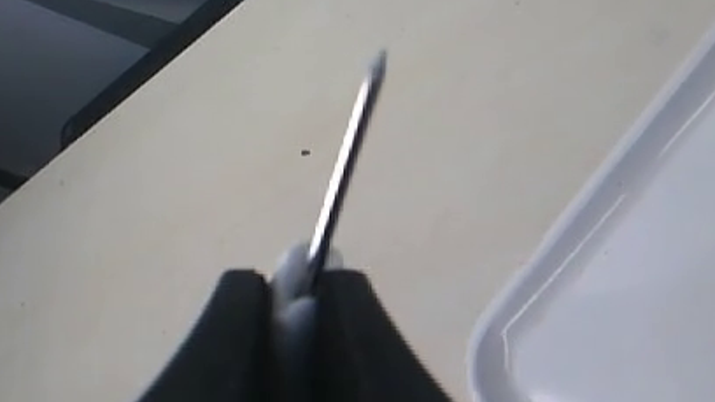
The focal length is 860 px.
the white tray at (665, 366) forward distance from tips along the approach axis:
18 centimeters
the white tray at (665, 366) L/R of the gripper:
right
